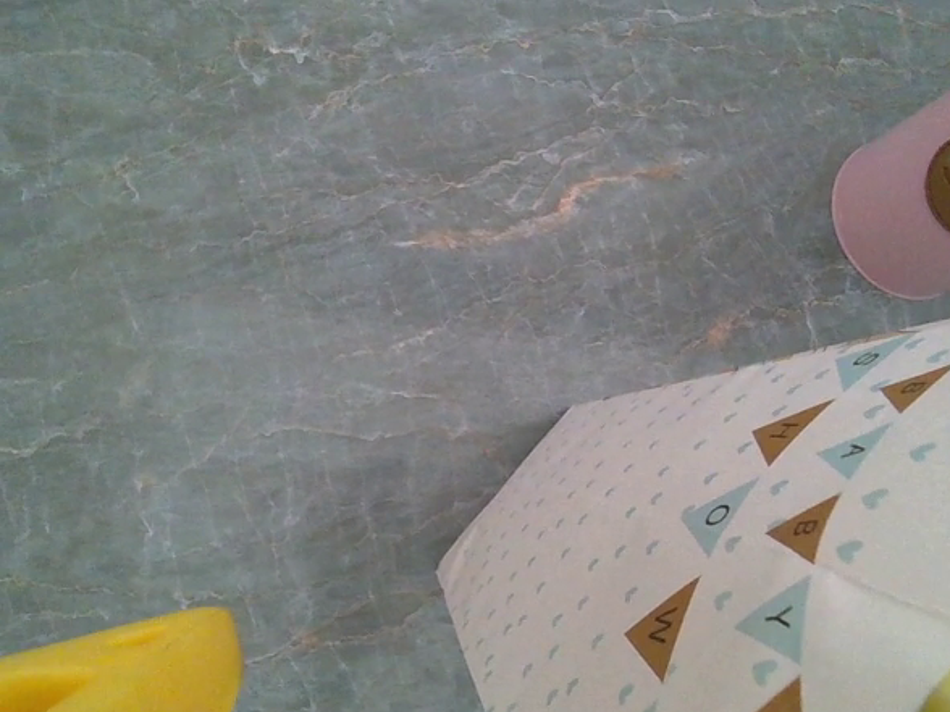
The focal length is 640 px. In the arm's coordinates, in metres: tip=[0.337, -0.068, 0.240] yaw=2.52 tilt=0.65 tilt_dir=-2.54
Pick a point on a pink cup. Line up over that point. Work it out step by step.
Pink cup: at (929, 199)
Going straight down, the gripper lands at: (405, 528)
Error right in the picture ≈ 0.260 m
Error up in the picture ≈ 0.162 m
Picture right, in the arm's axes = (cos(yaw), sin(yaw)) = (cos(2.52), sin(2.52)) = (-0.813, 0.582)
Picture up, in the arm's axes = (-sin(yaw), cos(yaw)) = (-0.582, -0.813)
Move = error right × picture right + error up × picture up = 0.260 × (-0.813, 0.582) + 0.162 × (-0.582, -0.813) = (-0.306, 0.020) m
New position = tip + move = (0.337, -0.068) + (-0.306, 0.020) = (0.031, -0.048) m
Distance to move = √((-0.306)² + 0.020²) = 0.307 m
Lined up before the move (within 0.02 m)? 0.307 ≥ 0.02, so no
